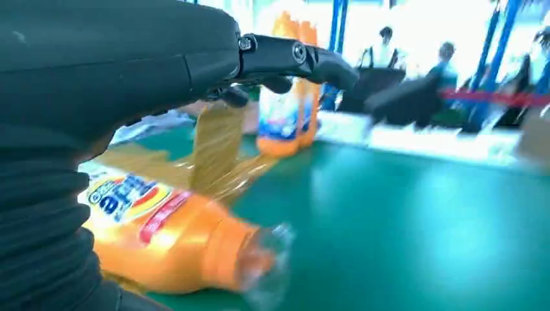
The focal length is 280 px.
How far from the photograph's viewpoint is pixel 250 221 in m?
0.329

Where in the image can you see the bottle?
[168, 239]

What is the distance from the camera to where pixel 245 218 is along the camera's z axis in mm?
335

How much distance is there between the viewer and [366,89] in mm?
2068
